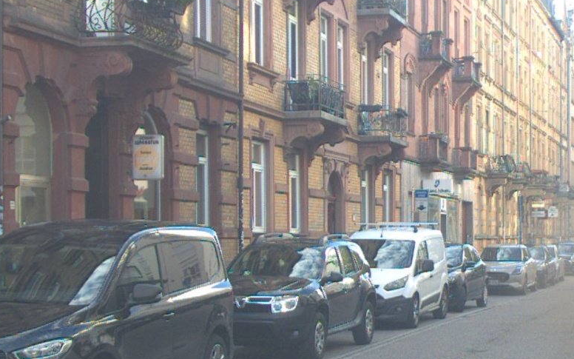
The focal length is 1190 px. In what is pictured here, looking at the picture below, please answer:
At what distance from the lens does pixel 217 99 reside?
84.2ft

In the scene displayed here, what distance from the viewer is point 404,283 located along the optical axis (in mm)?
21908

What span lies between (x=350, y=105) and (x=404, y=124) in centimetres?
312

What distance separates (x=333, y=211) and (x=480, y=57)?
77.2ft

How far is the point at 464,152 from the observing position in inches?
1913

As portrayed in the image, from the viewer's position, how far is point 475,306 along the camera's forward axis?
93.8ft

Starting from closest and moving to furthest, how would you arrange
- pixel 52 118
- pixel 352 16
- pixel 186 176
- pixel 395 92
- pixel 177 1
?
pixel 52 118
pixel 177 1
pixel 186 176
pixel 352 16
pixel 395 92

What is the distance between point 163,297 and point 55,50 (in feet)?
28.9

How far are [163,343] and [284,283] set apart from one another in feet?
16.7

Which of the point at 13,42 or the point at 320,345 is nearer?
the point at 320,345

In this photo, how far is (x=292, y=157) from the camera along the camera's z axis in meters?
31.3

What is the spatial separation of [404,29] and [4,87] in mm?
21190

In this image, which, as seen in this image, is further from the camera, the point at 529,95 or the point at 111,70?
the point at 529,95

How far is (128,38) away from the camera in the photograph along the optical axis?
19.6 metres

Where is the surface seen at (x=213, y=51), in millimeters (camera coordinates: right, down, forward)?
(-1504, -2521, 25468)

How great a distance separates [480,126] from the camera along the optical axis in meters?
55.5

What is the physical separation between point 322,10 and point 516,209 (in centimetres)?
3509

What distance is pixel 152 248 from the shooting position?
39.3 ft

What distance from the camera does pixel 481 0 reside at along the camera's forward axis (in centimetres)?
5539

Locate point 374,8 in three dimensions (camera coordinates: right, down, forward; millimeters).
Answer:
(2618, -4877, 36047)

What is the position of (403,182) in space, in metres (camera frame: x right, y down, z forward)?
(3.94, 0.08, 40.64)

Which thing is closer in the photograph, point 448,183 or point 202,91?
point 202,91

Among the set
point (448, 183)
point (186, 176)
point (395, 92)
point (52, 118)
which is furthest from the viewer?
point (448, 183)
